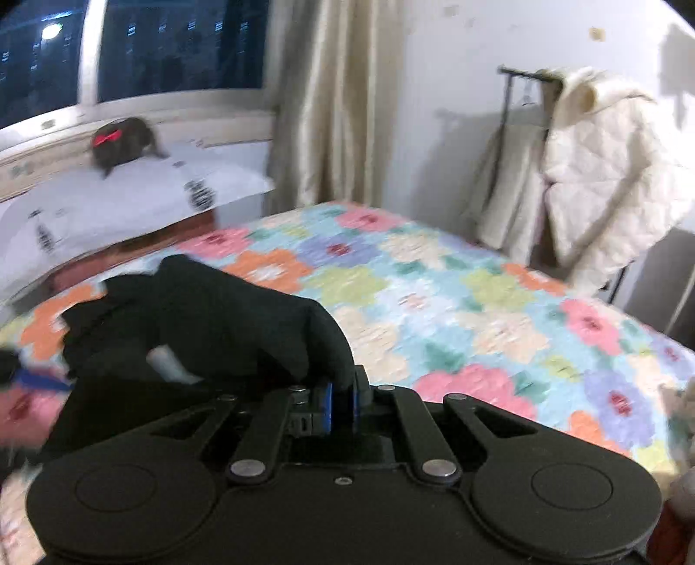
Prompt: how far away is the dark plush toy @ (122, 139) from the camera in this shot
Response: 19.5 inches

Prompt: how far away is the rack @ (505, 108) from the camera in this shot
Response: 31.7 inches

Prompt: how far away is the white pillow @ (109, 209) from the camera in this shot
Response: 17.8 inches

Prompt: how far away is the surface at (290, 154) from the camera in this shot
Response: 36.6 inches

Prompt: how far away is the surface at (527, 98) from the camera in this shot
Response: 30.6 inches

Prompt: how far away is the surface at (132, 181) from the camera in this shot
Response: 19.2 inches

